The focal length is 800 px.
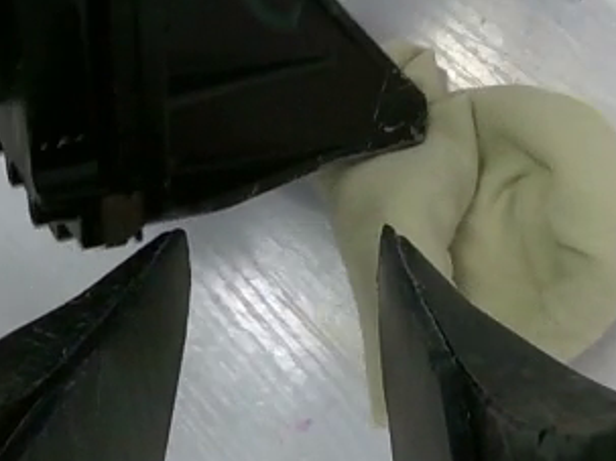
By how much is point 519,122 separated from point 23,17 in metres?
0.13

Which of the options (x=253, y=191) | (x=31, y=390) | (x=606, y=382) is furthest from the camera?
(x=606, y=382)

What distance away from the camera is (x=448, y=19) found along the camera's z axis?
0.22 m

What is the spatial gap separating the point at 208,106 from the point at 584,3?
110 millimetres

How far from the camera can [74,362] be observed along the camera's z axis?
0.09 metres

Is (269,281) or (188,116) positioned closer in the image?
(188,116)

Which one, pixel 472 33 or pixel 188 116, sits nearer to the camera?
pixel 188 116

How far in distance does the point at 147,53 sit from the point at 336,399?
0.12 meters

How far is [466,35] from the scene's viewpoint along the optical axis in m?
0.22

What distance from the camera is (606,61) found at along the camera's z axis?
0.20 metres

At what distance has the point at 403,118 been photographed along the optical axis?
19.6cm

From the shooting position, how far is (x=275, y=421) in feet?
0.74

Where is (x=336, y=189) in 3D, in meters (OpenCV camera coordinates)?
(0.007, -0.011, 0.208)

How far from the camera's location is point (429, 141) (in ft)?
0.67

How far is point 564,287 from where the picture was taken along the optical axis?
0.19 m

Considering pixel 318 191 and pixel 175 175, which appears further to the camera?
pixel 318 191

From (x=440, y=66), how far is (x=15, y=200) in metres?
0.14

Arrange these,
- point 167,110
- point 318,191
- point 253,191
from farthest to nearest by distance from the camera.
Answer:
point 318,191 > point 253,191 > point 167,110

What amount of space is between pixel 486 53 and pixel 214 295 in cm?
10.3

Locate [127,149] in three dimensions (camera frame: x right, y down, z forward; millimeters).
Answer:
(-31, -14, 136)

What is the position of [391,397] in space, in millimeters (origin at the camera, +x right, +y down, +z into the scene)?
(13, 25, 125)

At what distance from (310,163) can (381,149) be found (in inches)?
0.96

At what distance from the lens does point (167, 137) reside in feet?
0.47
